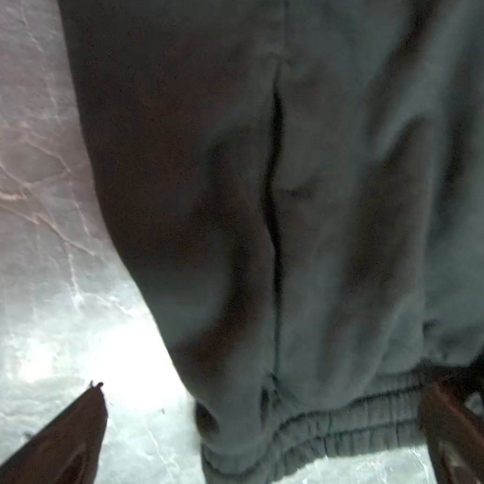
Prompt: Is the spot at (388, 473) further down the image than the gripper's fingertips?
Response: yes

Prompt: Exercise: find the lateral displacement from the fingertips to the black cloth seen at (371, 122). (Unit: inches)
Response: 2.1 in right

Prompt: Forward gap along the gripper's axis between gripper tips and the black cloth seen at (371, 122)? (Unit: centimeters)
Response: 9.4 cm

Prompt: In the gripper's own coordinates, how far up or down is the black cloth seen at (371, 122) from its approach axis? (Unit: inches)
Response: 2.3 in up

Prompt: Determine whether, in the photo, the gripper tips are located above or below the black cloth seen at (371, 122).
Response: below

